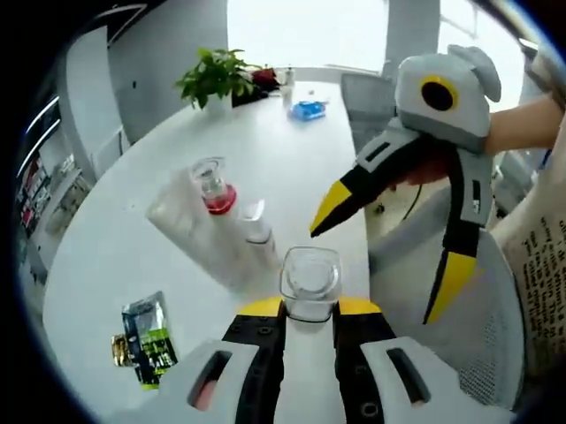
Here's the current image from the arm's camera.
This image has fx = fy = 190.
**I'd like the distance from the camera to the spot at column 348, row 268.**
Approximately 27.1 cm.

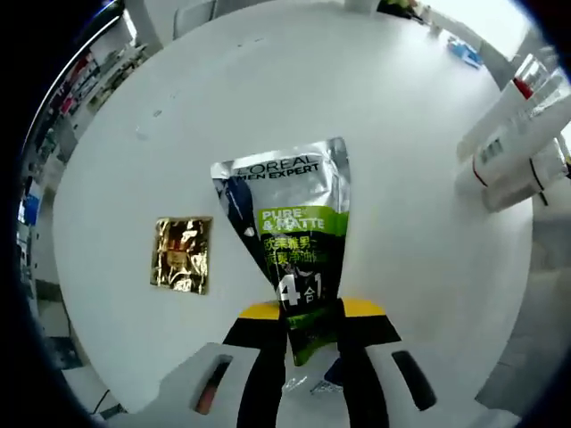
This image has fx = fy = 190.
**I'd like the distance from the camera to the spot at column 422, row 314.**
Approximately 11.8 cm.

